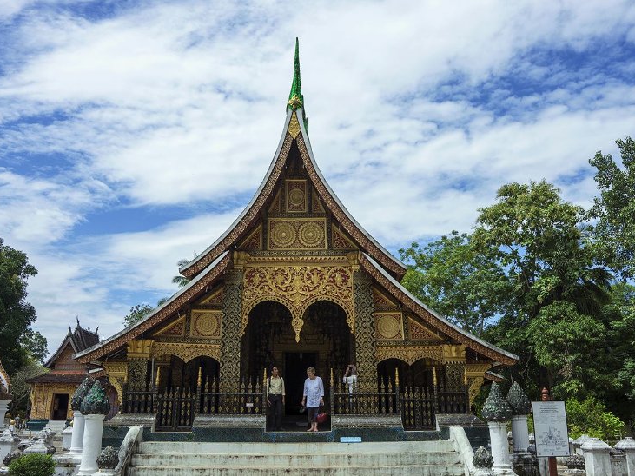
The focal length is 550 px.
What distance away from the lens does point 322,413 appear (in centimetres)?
1207

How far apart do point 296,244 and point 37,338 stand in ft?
155

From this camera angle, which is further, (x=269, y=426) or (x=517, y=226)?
(x=517, y=226)

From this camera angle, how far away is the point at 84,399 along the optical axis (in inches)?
317

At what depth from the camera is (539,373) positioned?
76.5 ft

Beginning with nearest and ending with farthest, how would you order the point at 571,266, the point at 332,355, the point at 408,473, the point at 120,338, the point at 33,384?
the point at 408,473 < the point at 120,338 < the point at 332,355 < the point at 571,266 < the point at 33,384

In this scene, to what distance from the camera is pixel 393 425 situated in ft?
33.0

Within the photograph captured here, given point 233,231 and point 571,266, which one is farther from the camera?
point 571,266

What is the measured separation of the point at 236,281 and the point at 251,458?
382 cm

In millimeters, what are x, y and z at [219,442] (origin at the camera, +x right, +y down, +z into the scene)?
(-1721, 3583, 9549)

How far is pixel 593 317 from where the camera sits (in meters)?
21.6

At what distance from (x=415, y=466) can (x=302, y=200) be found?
19.6 feet

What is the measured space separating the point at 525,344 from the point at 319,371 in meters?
12.3

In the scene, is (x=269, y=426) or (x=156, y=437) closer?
(x=156, y=437)

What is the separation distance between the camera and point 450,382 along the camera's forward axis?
10821 mm

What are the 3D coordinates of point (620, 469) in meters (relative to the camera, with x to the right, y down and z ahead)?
(5.12, 3.91, 9.33)

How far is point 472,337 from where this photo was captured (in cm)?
1068

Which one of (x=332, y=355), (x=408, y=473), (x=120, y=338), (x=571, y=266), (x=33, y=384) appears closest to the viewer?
(x=408, y=473)

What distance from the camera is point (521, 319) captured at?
23187 millimetres

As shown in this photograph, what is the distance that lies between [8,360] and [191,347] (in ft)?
84.3

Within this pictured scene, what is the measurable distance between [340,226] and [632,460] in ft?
22.0

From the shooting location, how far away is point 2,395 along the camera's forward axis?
56.9 feet

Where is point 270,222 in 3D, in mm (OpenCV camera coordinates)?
(-1027, -331, 11929)
